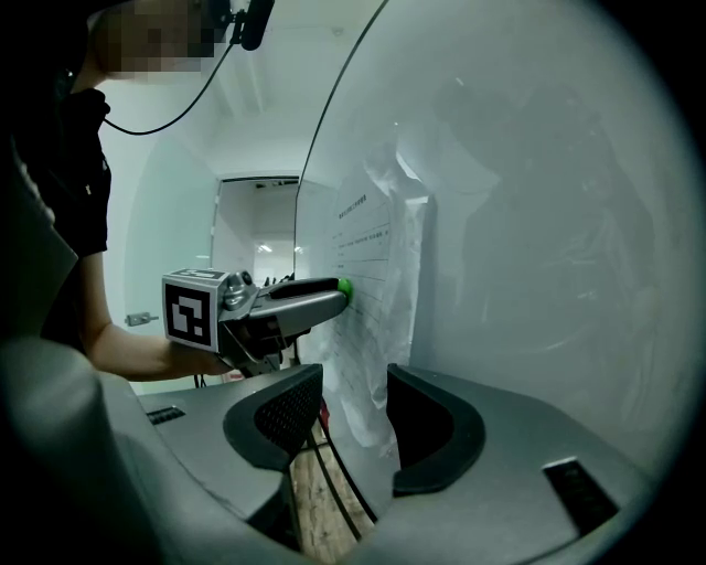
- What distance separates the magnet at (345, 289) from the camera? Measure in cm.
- approx. 18.2 cm
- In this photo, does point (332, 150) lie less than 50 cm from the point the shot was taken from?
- yes
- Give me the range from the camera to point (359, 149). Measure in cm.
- approx. 16.2 cm
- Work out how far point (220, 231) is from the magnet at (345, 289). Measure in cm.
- approx. 207.9 cm
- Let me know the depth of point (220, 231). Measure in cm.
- approx. 152.2 cm
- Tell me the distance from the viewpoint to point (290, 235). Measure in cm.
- approx. 303.1 cm
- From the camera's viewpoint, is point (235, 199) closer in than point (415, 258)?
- no
